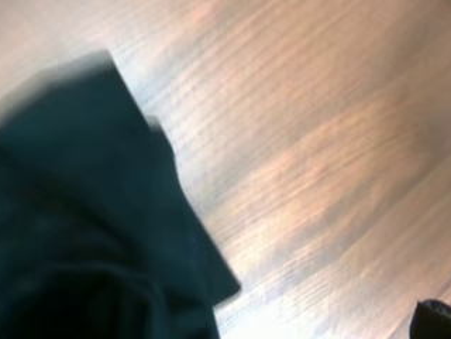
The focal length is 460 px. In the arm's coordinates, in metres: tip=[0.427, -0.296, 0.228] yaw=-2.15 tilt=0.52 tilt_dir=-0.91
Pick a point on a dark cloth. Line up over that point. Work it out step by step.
Dark cloth: at (47, 185)
Going straight down, the gripper lands at: (134, 215)
Offset right in the image ≈ -0.056 m
Offset up in the image ≈ 0.020 m
Image right, in the arm's axes = (cos(yaw), sin(yaw)) = (cos(-2.15), sin(-2.15)) = (-0.547, -0.837)
Image up, in the arm's axes = (-sin(yaw), cos(yaw)) = (0.837, -0.547)
Move = offset right × image right + offset up × image up = -0.056 × (-0.547, -0.837) + 0.020 × (0.837, -0.547) = (0.047, 0.036) m
Goal = tip + move = (0.427, -0.296) + (0.047, 0.036) = (0.474, -0.260) m
Length of the move = √(0.047² + 0.036²) = 0.059 m
Lined up to begin with (within 0.02 m)? 0.059 ≥ 0.02, so no
